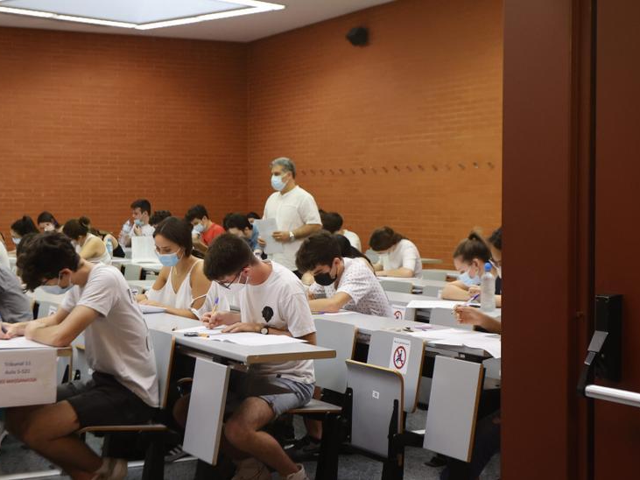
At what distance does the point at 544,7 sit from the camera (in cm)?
231

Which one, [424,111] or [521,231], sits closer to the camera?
[521,231]

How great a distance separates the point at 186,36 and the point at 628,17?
44.2ft

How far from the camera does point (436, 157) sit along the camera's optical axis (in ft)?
38.6

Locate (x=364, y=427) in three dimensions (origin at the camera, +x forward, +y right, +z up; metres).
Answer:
(4.22, 0.20, -0.83)

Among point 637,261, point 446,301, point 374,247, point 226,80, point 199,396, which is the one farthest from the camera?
point 226,80

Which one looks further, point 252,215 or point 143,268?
point 252,215

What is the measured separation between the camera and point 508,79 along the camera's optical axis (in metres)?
2.42

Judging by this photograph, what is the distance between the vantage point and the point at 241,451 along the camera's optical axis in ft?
13.8

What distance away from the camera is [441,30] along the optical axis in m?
11.6

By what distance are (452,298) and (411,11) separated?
6655 millimetres

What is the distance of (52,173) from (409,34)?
5925 millimetres

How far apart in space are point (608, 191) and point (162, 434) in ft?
8.18

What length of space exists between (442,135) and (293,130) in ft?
11.2

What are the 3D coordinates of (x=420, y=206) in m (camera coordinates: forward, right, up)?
(12.03, 1.27, 0.42)

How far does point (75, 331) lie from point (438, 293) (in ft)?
12.3

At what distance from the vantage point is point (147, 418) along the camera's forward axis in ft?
13.8

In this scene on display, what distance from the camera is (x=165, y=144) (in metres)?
15.2

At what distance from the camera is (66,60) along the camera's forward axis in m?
14.6

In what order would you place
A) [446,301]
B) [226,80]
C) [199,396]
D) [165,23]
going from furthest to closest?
[226,80] > [165,23] > [446,301] > [199,396]

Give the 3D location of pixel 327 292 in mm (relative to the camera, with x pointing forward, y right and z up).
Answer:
(6000, 44, -326)

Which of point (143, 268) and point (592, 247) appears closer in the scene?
point (592, 247)

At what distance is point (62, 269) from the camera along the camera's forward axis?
4.19 meters
